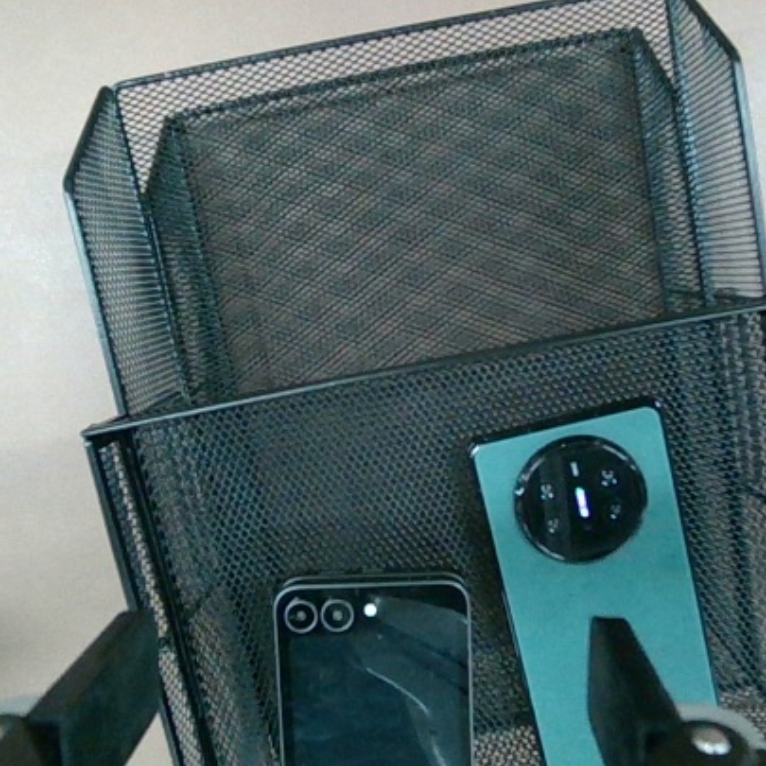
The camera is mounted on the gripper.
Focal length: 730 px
For alignment with the black phone located at 375,681, what lateral step should the arm take?
left: 0.8 cm

What is the depth gap between the gripper fingertips and the black phone located at 375,681, along the approach direction only?
A) 10.5 cm
B) 22.3 cm
C) 4.9 cm
A

Self-check: in my camera frame, up or down to aim at the black phone located at 375,681?
A) down
B) up
A

